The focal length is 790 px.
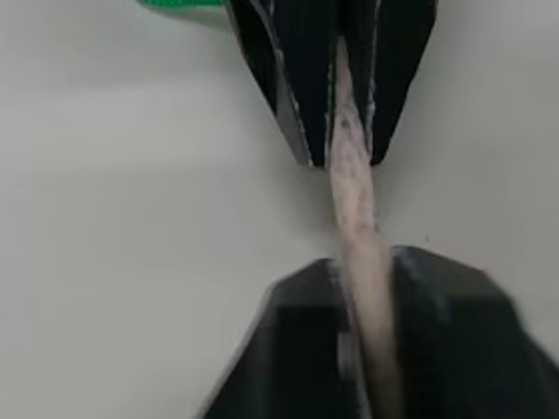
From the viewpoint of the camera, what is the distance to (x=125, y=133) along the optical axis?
0.12 metres

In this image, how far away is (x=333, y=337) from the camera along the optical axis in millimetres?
74

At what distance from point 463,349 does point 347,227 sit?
30 millimetres

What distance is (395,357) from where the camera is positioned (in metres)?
0.09

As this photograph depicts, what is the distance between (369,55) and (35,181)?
55 mm

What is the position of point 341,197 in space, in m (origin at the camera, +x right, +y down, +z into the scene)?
(0.008, -0.001, 0.097)

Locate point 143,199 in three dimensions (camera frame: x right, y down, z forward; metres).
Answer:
(-0.020, -0.001, 0.117)

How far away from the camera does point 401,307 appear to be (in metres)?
0.09

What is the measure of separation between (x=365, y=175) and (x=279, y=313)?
2.6 centimetres

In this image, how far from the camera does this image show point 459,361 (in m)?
0.07

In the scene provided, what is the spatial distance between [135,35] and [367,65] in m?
0.05

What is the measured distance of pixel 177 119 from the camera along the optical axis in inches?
4.82

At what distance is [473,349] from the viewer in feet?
0.23

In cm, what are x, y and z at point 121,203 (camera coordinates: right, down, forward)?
(-2.3, -0.1, 11.7)

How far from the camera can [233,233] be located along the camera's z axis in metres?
0.12

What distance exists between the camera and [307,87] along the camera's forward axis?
0.09 metres
